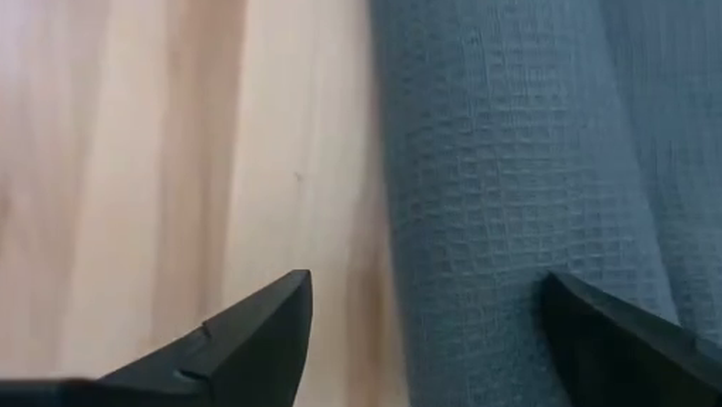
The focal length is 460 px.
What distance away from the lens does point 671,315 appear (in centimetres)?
10.6

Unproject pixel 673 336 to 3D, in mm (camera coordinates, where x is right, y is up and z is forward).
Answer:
(50, -21, 70)

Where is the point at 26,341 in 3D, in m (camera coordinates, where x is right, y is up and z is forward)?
(-0.099, -0.041, 0.141)

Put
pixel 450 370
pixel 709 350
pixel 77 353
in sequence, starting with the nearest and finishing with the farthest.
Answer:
pixel 709 350, pixel 450 370, pixel 77 353

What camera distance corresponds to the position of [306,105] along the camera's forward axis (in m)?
0.148

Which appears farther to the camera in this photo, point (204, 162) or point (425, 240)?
point (204, 162)

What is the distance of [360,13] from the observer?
0.153 m

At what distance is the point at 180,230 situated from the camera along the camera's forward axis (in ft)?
0.471

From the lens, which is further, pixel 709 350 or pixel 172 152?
pixel 172 152

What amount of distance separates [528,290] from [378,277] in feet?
0.153

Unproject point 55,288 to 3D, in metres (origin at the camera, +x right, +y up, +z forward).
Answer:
(-0.092, -0.026, 0.143)

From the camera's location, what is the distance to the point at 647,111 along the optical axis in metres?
0.139

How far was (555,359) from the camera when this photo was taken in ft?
0.318

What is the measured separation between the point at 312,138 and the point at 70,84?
8.3cm

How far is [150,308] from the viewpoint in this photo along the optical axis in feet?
0.458

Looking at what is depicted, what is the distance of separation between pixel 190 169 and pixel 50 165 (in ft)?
0.149

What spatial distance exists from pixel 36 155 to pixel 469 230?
5.44 inches

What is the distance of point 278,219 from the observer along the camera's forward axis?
142 millimetres

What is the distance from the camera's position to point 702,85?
0.139m

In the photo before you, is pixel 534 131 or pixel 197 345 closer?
pixel 197 345

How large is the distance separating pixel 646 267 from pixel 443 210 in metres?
0.051

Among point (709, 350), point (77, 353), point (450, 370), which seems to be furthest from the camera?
point (77, 353)
